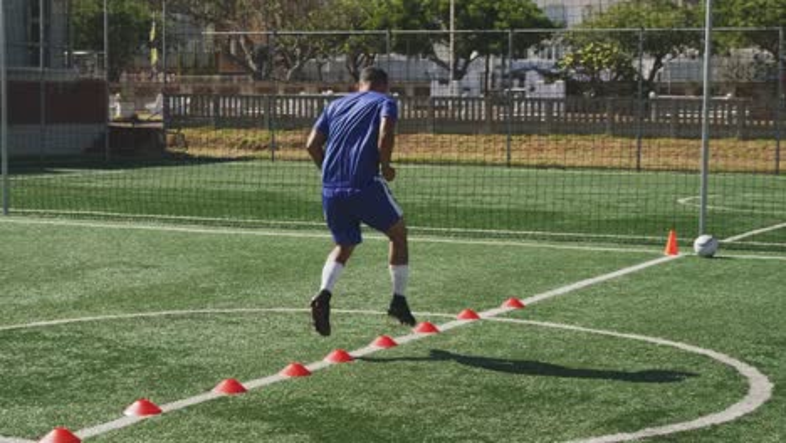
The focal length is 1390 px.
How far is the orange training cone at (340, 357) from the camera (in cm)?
969.9
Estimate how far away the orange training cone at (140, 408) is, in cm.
805.5
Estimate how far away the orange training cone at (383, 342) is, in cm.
1025.8
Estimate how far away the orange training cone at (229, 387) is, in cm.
864.1
